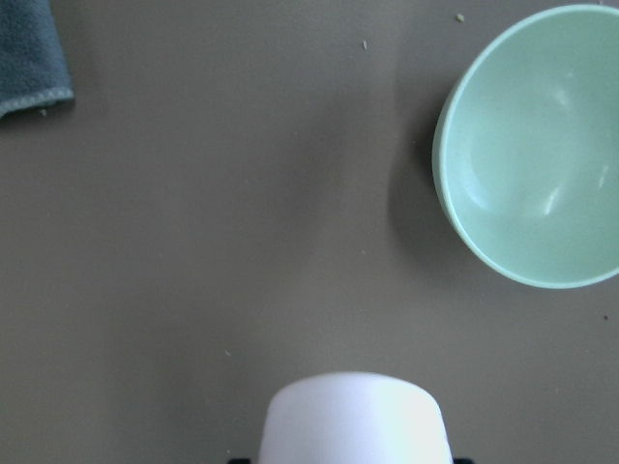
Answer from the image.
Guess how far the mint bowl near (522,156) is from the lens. Around 10.3 in
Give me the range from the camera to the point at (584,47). Around 8.8 in
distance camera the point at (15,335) Around 10.3 in
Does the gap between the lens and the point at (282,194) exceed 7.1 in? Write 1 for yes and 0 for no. 1
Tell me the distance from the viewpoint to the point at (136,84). Around 9.6 in
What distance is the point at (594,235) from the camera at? Around 9.5 in
